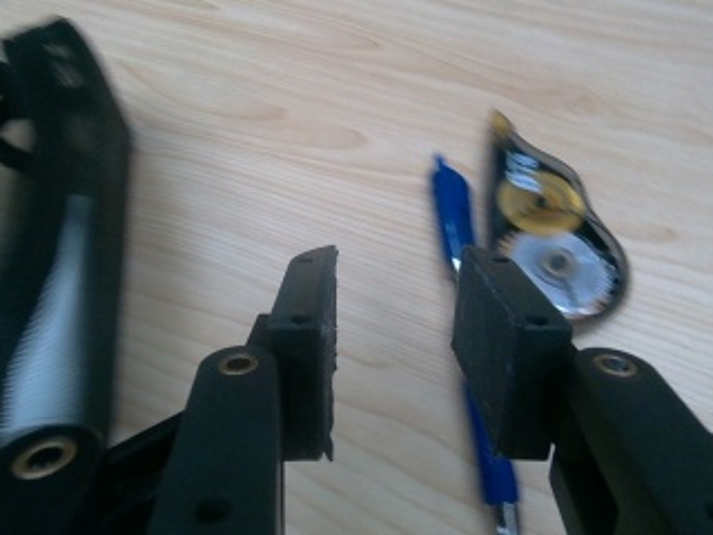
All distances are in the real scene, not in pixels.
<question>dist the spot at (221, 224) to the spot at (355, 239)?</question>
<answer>The real-world distance between the spot at (221, 224) and the spot at (355, 239) is approximately 5.6 cm.</answer>
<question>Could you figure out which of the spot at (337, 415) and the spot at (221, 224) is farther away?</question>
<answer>Of the spot at (337, 415) and the spot at (221, 224), the one with the larger depth is the spot at (221, 224).</answer>
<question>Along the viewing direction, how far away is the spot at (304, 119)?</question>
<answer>The image puts the spot at (304, 119) at a depth of 22.6 cm.</answer>
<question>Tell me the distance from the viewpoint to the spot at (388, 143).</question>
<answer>The distance from the camera to the spot at (388, 143) is 21.8 cm.</answer>
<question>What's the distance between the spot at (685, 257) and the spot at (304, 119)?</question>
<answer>Going straight from the spot at (685, 257) to the spot at (304, 119) covers 17.0 cm.</answer>
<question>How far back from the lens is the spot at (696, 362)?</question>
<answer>The camera is separated from the spot at (696, 362) by 16.9 cm.</answer>
